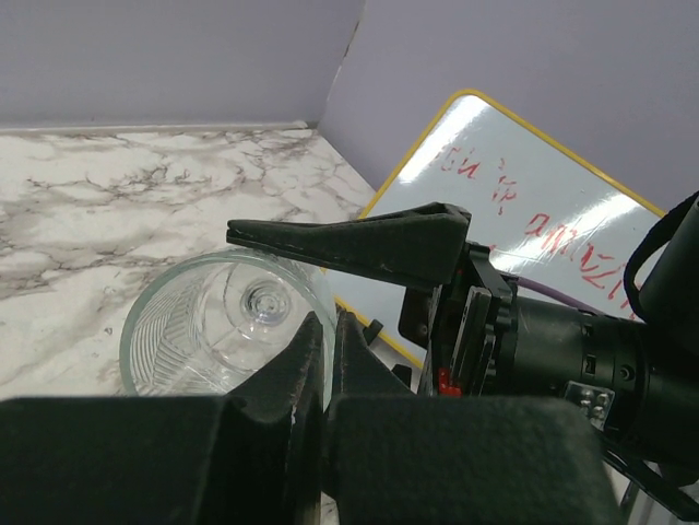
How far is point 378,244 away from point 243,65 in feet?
1.871

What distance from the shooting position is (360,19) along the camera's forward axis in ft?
2.311

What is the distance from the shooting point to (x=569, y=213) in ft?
1.469

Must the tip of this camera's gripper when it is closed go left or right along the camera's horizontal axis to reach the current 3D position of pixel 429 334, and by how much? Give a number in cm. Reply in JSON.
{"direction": "right", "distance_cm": 4.2}

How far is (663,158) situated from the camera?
0.484 m

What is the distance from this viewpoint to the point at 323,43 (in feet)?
2.278

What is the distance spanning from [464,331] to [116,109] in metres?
0.584

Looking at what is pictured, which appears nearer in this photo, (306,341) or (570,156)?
(306,341)

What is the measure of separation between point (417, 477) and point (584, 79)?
613mm

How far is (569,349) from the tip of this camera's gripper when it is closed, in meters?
0.092

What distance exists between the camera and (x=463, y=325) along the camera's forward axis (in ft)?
0.505

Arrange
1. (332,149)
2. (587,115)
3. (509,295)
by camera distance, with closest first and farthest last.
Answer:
(509,295), (587,115), (332,149)

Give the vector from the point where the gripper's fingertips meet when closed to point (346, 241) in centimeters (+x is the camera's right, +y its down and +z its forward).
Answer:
(0.4, -2.9, 2.1)

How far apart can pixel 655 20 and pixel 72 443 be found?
0.613 m

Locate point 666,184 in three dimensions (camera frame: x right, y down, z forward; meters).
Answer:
(0.362, -0.096, 0.489)

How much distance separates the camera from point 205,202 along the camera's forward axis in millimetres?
530

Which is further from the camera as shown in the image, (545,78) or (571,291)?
(545,78)

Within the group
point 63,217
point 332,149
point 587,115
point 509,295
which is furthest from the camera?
point 332,149

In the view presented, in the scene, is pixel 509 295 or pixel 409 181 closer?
pixel 509 295

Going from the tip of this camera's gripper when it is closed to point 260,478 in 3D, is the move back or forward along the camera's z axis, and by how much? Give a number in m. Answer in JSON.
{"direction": "back", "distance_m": 0.095}

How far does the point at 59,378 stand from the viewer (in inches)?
12.84

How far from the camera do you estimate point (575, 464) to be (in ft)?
0.100

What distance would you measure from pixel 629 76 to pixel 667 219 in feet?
1.419

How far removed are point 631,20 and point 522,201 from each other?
24.1cm

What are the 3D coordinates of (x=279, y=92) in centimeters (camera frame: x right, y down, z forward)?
(-12.4, -29.3, 71.4)

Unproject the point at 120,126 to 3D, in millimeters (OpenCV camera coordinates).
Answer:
(-308, -187, 561)

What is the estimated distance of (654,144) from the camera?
487mm
